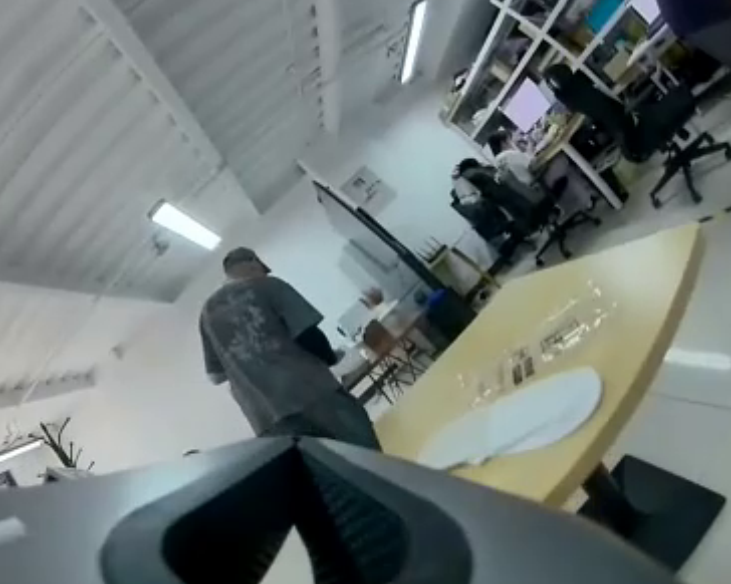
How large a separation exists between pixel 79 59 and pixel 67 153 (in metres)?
0.609

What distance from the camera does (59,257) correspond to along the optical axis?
162.1 centimetres

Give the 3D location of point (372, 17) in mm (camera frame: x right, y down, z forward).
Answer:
(224, -3025, 2698)

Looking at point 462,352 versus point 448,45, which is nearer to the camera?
point 462,352

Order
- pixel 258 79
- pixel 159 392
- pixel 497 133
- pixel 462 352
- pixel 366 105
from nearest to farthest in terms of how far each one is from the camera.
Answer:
pixel 462 352 → pixel 258 79 → pixel 497 133 → pixel 159 392 → pixel 366 105

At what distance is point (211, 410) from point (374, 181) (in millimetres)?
3550

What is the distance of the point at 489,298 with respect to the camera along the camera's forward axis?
331.9 cm

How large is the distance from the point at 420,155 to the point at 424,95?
3.755 feet

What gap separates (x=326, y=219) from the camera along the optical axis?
12.465 ft

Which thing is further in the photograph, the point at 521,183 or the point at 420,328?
the point at 420,328

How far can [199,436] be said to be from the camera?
3.175m

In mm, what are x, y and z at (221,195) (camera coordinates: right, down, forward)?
(-1539, -1070, 2967)

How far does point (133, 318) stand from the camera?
3157 mm

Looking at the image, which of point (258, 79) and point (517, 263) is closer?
point (258, 79)

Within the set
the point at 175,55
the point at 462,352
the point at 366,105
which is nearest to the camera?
the point at 462,352

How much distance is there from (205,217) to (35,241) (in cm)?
182.6

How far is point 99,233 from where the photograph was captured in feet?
6.132

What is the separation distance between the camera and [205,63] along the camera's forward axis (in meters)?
1.632

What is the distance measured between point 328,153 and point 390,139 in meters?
0.882

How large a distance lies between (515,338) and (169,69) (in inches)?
92.43

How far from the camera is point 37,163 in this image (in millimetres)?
1043

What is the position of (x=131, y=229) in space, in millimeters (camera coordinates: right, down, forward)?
(-2068, -568, 2172)

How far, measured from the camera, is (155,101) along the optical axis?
1.512m
